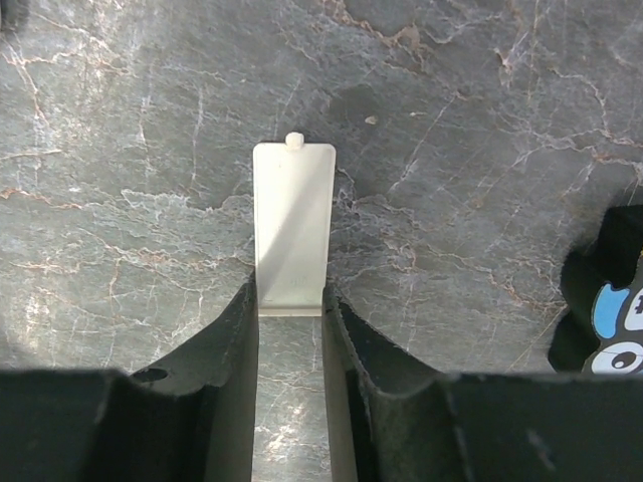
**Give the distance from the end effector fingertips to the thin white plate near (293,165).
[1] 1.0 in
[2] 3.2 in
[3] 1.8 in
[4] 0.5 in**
[3] 1.8 in

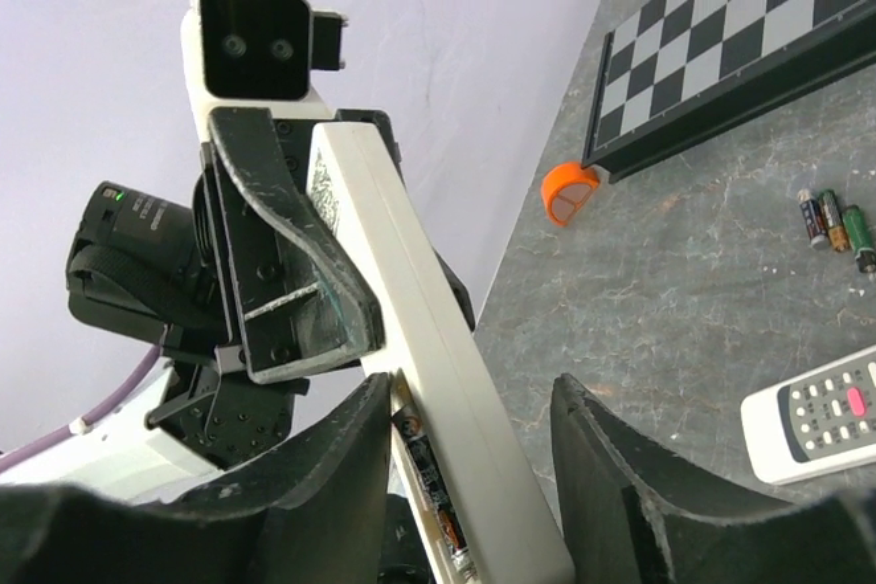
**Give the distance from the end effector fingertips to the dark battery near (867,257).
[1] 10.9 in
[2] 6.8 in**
[1] 10.9 in

